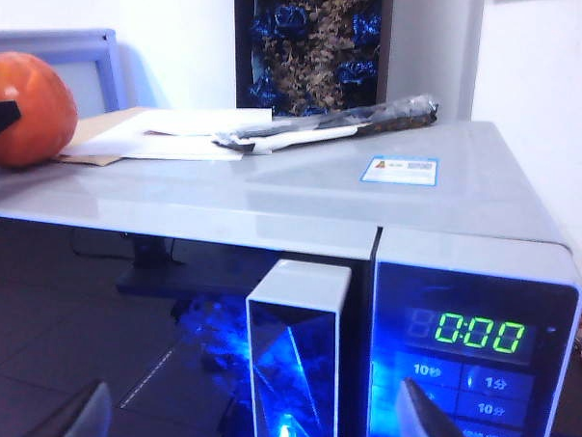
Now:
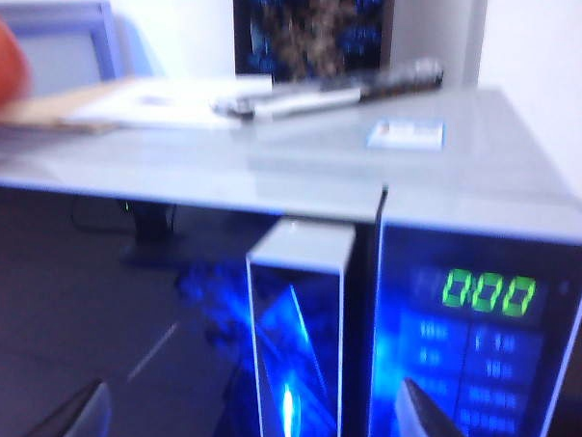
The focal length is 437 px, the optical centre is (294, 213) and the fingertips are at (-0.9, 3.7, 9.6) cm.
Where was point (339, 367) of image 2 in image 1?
[335, 405]
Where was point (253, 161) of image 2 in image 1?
[253, 197]
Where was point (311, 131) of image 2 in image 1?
[309, 165]
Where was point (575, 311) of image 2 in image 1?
[563, 350]
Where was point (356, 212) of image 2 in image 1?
[351, 251]
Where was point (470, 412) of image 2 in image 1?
out of view
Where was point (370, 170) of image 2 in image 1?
[365, 208]
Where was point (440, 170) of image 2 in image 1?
[433, 209]
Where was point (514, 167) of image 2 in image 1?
[504, 207]
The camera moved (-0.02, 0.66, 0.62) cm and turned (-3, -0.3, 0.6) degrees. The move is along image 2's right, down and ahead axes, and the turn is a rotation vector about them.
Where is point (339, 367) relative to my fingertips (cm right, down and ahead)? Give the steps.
Same point in image 1: (335, 405)
Lens distortion: small
Without the rotation = (335, 405) rotated by (3, 0.3, -0.6) degrees = (338, 378)
Disparity in y = 378 − 367 = 11 px
Pixels from centre = 378 − 213 = 165 px
Depth = (focal length × move down − pixels from centre × move ahead) ÷ disparity = (437 × 0.66 − 165 × 0.62) ÷ 11 = (288.42 − 102.3) ÷ 11 = 186.12 ÷ 11 = 16.9 cm
Right of the camera = (x − centre x) × depth ÷ focal length = (339 − 294) × 16.9 ÷ 437 = 1.7 cm
Down from the camera = (y − centre y) × depth ÷ focal length = (367 − 213) × 16.9 ÷ 437 = 6.0 cm
From the fingertips = (right, down, depth) − fingertips = (1.7, 6.0, 16.9) − (-0.9, 3.7, 9.6) = (2.6, 2.3, 7.3) cm
Between the fingers? no
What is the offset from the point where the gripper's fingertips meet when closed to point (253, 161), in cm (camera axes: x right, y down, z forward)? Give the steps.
Same point in image 1: (253, 197)
Lens distortion: small
Without the rotation = (253, 197) rotated by (3, 0.3, -0.6) degrees = (255, 174)
Disparity in y = 174 − 161 = 13 px
Pixels from centre = 174 − 213 = -39 px
Depth = (focal length × move down − pixels from centre × move ahead) ÷ disparity = (437 × 0.66 − (-39) × 0.62) ÷ 13 = (288.42 − (-24.18)) ÷ 13 = 312.6 ÷ 13 = 24.0 cm
Right of the camera = (x − centre x) × depth ÷ focal length = (253 − 294) × 24.0 ÷ 437 = -2.3 cm
Down from the camera = (y − centre y) × depth ÷ focal length = (161 − 213) × 24.0 ÷ 437 = -2.9 cm
From the fingertips = (right, down, depth) − fingertips = (-2.3, -2.9, 24.0) − (-0.9, 3.7, 9.6) = (-1.4, -6.6, 14.4) cm
Between the fingers? no
